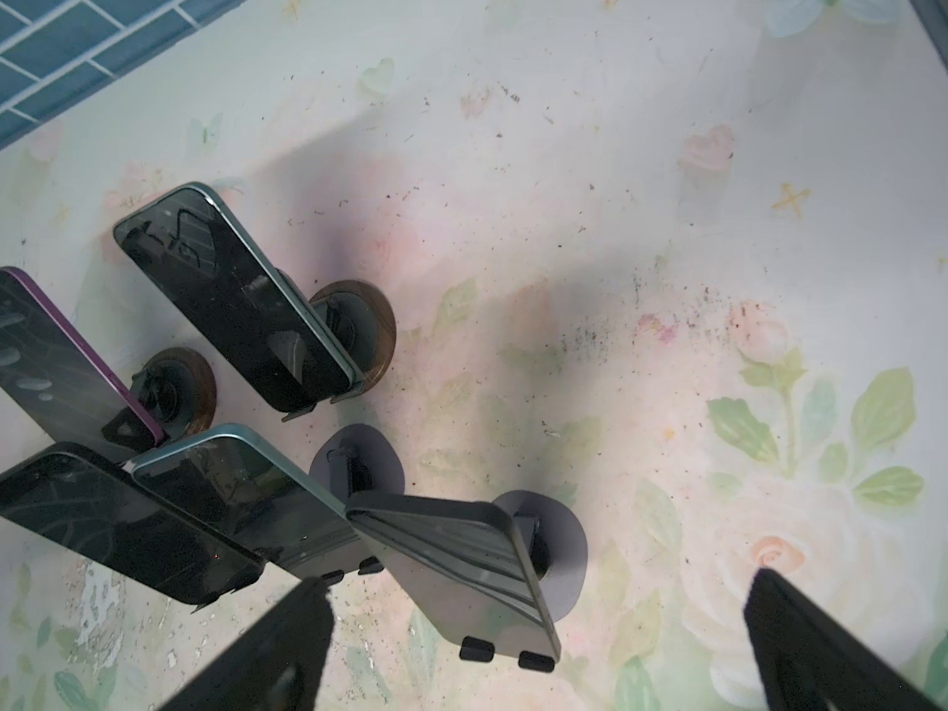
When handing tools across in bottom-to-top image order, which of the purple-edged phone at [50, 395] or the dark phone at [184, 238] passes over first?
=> The purple-edged phone
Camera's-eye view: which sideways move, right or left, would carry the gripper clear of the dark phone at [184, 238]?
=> Right
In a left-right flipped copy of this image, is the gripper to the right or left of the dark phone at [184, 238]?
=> Left
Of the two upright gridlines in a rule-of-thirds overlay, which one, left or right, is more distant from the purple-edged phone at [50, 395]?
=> Right
